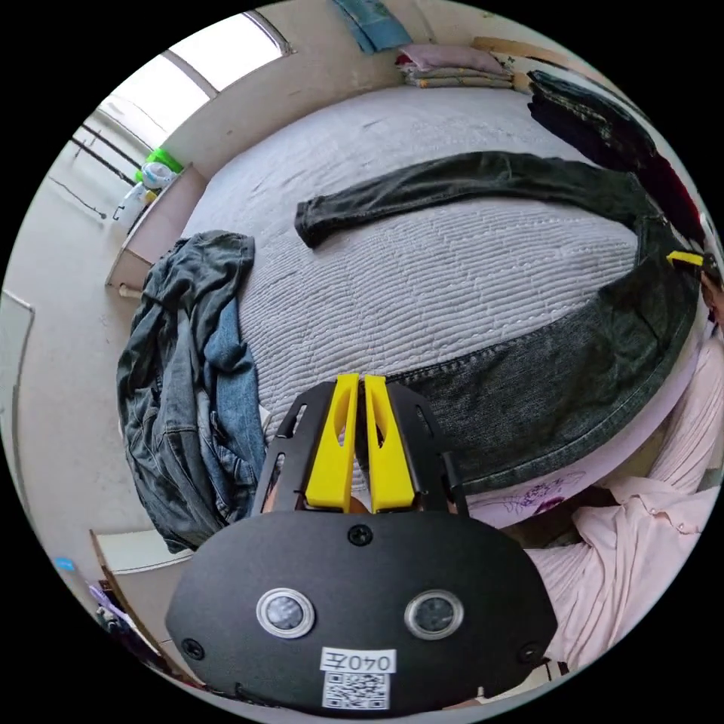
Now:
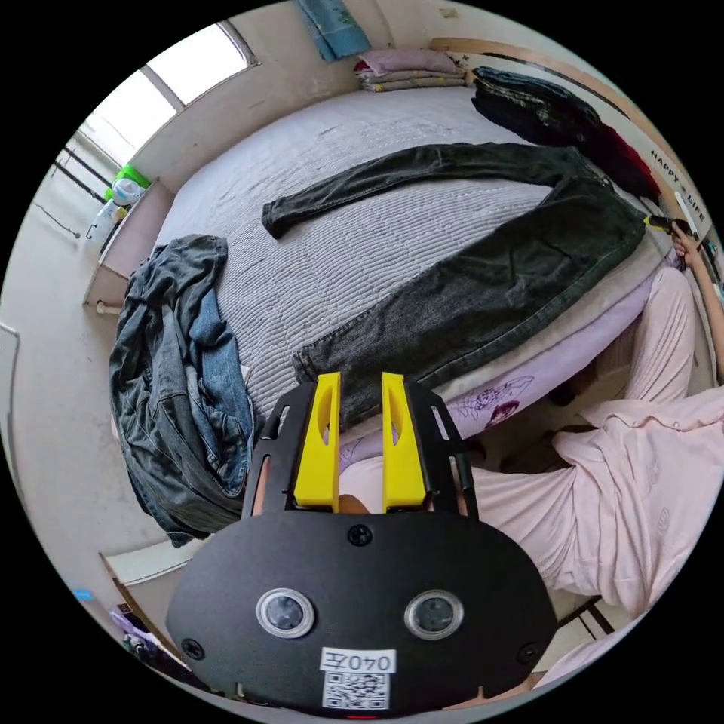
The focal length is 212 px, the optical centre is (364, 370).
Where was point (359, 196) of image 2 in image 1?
[415, 205]
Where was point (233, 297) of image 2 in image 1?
[256, 315]
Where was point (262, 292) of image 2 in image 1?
[290, 316]
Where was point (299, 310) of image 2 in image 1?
[335, 353]
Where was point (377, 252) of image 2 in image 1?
[440, 289]
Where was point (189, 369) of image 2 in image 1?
[201, 395]
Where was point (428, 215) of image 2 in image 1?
[503, 245]
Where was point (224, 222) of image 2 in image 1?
[253, 218]
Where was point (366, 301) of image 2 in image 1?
[423, 359]
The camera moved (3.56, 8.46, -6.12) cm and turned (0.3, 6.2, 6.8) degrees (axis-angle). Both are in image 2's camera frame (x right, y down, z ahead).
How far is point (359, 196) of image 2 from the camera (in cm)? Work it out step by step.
Match in image 1: (415, 205)
Lens distortion: too large to triangulate
Estimated depth ≈ 37.0 cm
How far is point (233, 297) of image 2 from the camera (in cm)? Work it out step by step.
Match in image 1: (256, 315)
Lens distortion: too large to triangulate
Estimated depth ≈ 39.9 cm
